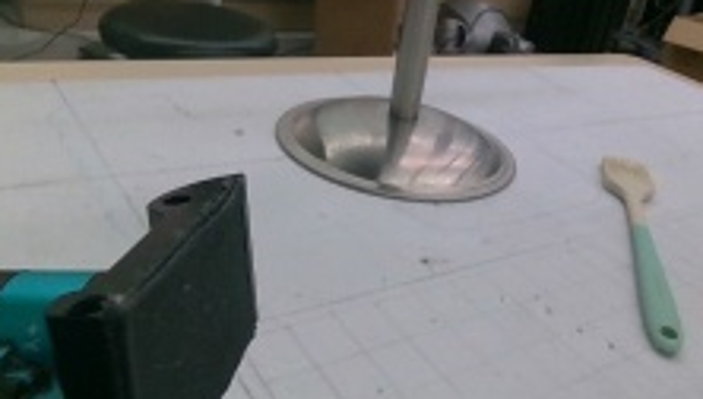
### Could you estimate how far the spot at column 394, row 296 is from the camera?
28.9 cm.

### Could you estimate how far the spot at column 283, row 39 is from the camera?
277.5 cm.

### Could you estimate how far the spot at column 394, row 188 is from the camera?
36.8 cm.

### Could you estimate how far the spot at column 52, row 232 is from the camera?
29.9 cm.

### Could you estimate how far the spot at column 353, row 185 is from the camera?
36.8 cm.

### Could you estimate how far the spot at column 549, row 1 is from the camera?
316.8 cm.

